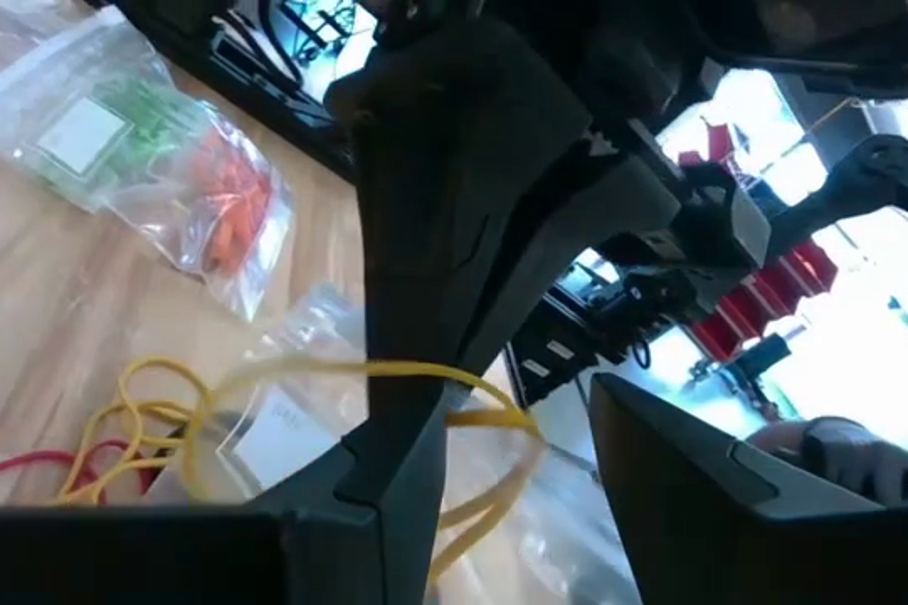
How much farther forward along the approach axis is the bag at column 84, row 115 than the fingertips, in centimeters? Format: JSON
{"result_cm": 18.5}

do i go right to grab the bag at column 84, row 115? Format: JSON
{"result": false}

